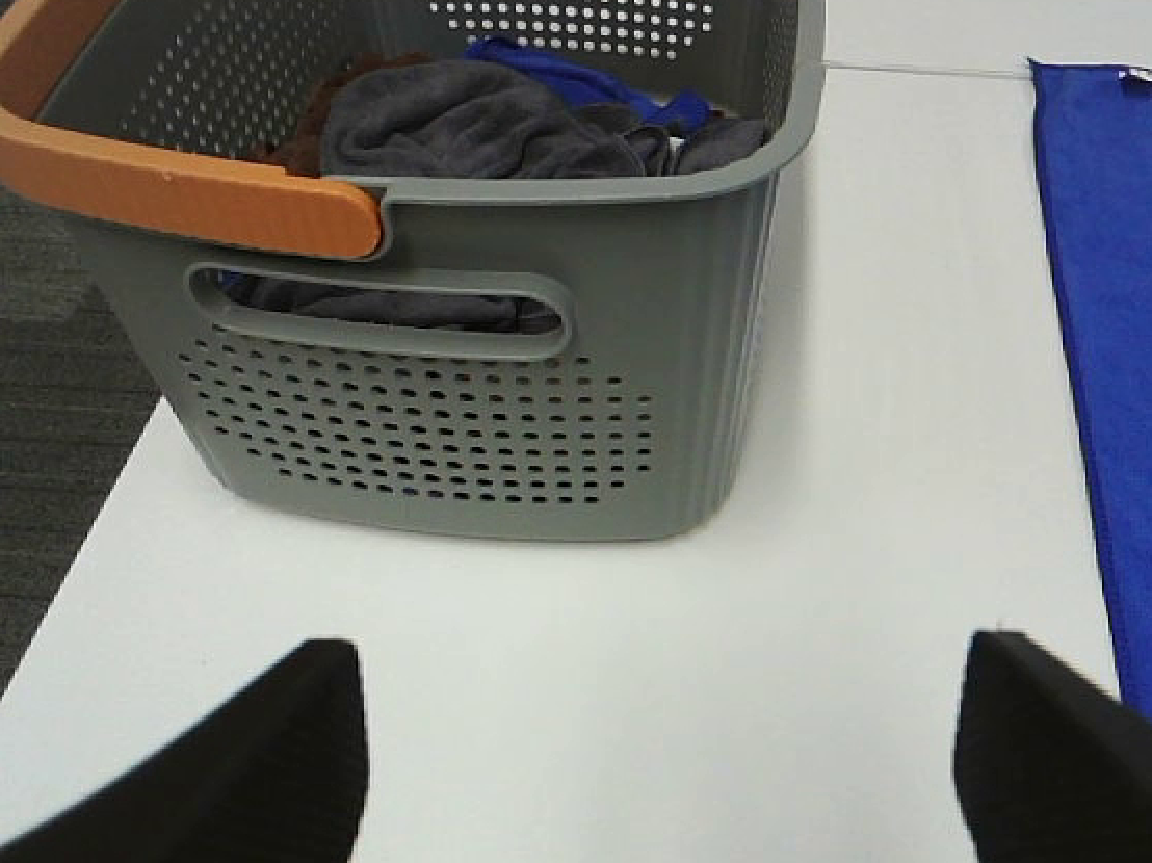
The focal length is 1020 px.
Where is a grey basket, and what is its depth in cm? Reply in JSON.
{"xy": [591, 431], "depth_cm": 36.6}
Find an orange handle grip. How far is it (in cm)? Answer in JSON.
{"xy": [190, 194], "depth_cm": 28.5}
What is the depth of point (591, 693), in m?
0.39
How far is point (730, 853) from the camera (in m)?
0.35
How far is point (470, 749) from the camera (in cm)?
37.5
